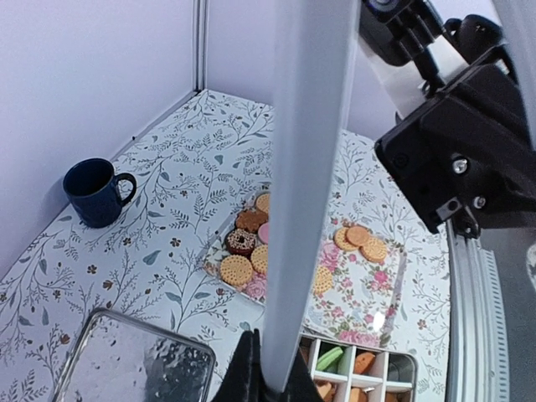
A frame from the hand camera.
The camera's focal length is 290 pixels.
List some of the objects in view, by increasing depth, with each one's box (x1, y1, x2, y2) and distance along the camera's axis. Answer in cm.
1. brown cookie: [316, 382, 332, 399]; 27.2 cm
2. metal tray: [52, 309, 215, 402]; 29.2 cm
3. green vegetable: [317, 347, 343, 371]; 29.4 cm
4. brown cookie: [353, 352, 375, 374]; 29.7 cm
5. metal tray: [300, 334, 417, 402]; 30.7 cm
6. floral tray: [204, 209, 407, 348]; 38.3 cm
7. round cookie: [220, 255, 253, 286]; 39.6 cm
8. round cookie: [313, 265, 332, 295]; 39.7 cm
9. round cookie: [250, 245, 268, 275]; 41.4 cm
10. dark blue mug: [63, 158, 137, 228]; 42.7 cm
11. brown cookie: [225, 229, 256, 256]; 42.8 cm
12. round cookie: [360, 237, 388, 263]; 44.7 cm
13. pink cookie: [258, 222, 270, 245]; 45.5 cm
14. brown cookie: [235, 210, 268, 233]; 45.9 cm
15. round cookie: [346, 226, 370, 247]; 46.0 cm
16. round cookie: [333, 227, 359, 252]; 46.3 cm
17. round cookie: [255, 193, 270, 214]; 49.5 cm

